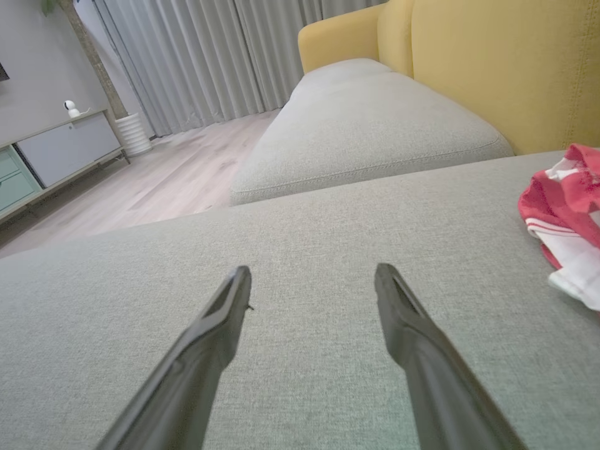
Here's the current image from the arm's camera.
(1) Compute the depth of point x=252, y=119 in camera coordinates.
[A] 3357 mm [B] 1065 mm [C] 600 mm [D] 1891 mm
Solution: [A] 3357 mm
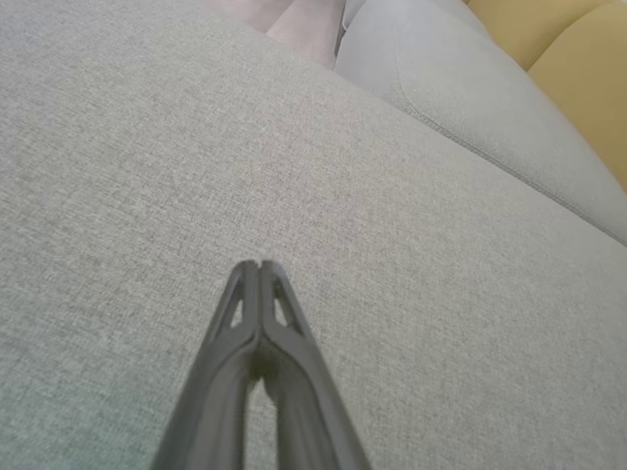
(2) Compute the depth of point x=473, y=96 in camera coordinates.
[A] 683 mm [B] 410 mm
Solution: [A] 683 mm
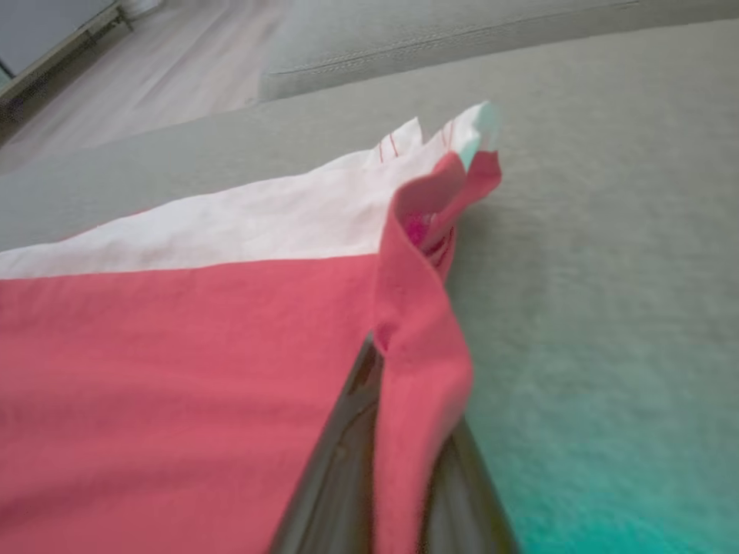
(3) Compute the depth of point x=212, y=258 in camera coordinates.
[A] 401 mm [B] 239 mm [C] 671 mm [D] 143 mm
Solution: [D] 143 mm
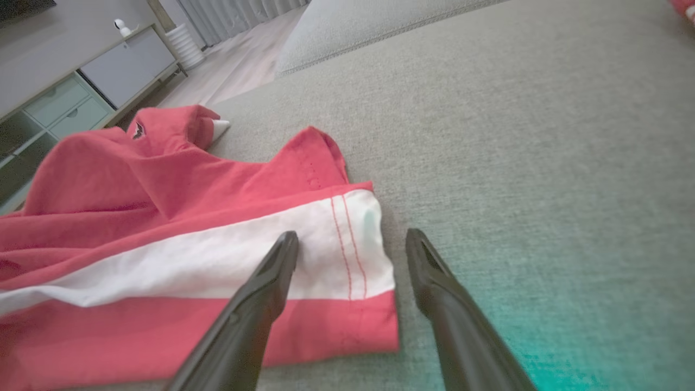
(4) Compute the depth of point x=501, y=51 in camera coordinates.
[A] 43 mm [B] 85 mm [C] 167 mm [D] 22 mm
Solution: [C] 167 mm
